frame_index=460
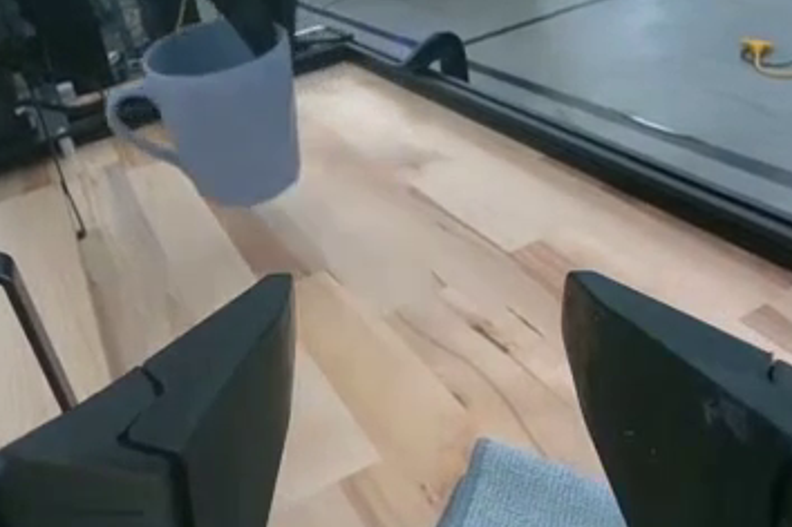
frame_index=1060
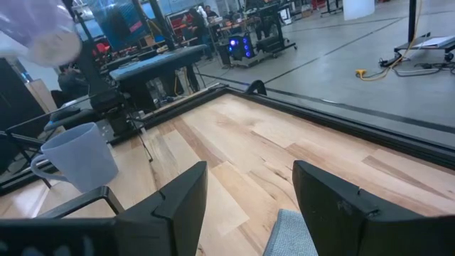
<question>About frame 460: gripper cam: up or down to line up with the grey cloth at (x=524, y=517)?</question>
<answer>Down, in the image.</answer>
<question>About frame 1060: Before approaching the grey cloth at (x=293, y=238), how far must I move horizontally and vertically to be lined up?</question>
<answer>Shift it 6 centimetres right and 14 centimetres down.</answer>
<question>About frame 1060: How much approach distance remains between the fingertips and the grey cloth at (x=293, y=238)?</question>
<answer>9 centimetres.</answer>
